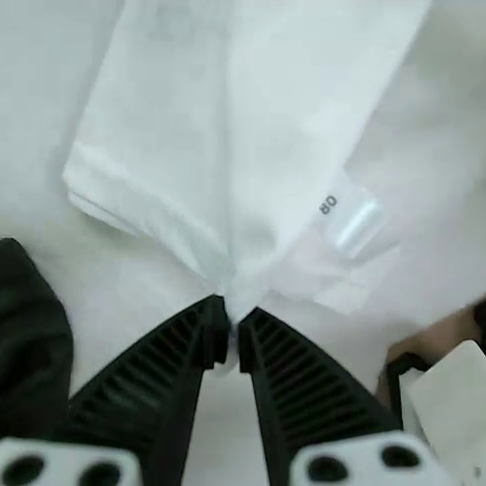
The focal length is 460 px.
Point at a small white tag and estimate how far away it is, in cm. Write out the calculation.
Position in the image: (351, 218)
Endpoints: (328, 243), (368, 192)
Size in the image = √((368 - 328)² + (243 - 192)²) = 65 px
Real size ≈ 2.9 cm
Distance from the camera = focal length · real size / size in the image = 460 · 2.9 / 65 = 20.5 cm
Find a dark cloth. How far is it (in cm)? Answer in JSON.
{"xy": [1, 333], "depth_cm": 22.0}
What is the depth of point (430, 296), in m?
0.23
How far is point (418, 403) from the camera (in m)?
0.21
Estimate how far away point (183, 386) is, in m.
0.10
